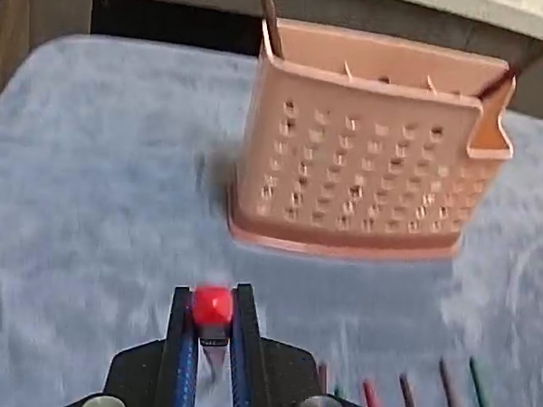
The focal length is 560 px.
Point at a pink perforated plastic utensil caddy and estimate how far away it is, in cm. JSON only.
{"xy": [374, 152], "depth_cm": 33.7}
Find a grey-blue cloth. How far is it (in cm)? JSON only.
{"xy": [82, 204], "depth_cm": 39.8}
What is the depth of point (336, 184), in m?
0.357
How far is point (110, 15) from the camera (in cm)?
81.4
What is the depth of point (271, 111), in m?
0.330
